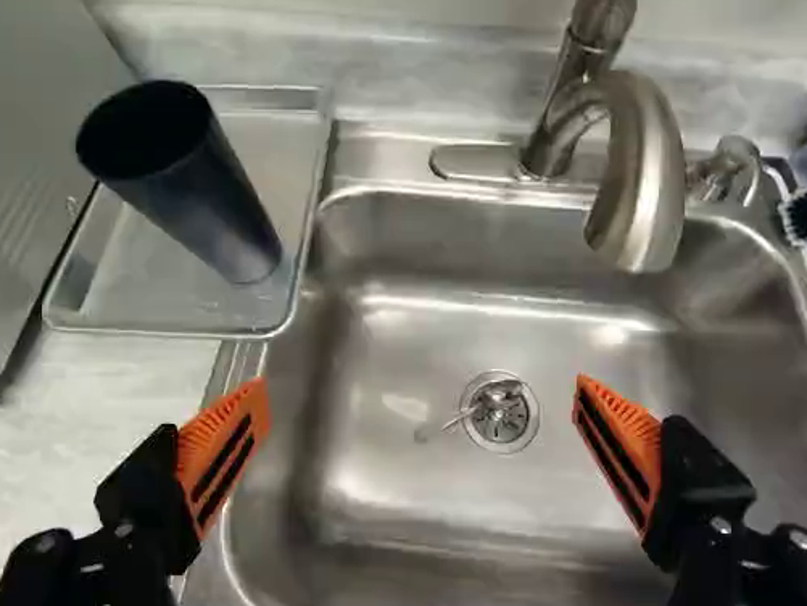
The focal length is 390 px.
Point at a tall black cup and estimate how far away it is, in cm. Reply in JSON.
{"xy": [153, 144], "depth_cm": 29.0}
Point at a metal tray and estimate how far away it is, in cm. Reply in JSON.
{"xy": [124, 278], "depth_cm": 39.0}
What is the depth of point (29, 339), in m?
0.362
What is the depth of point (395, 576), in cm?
40.4
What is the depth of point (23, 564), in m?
0.093
